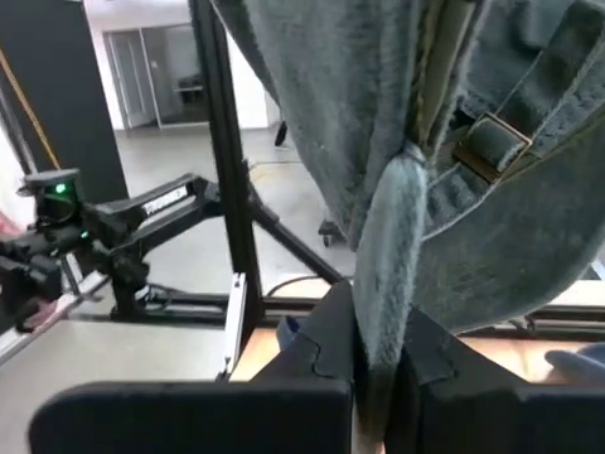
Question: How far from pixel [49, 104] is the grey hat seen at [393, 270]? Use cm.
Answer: About 300.1 cm.

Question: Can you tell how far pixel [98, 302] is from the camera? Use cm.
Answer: Somewhere near 266.4 cm.

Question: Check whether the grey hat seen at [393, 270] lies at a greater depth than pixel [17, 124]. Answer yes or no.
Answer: no

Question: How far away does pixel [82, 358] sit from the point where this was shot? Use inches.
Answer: The camera is 83.7 in from pixel [82, 358].

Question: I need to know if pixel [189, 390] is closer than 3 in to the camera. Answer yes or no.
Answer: yes

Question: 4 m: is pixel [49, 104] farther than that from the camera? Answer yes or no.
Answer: no

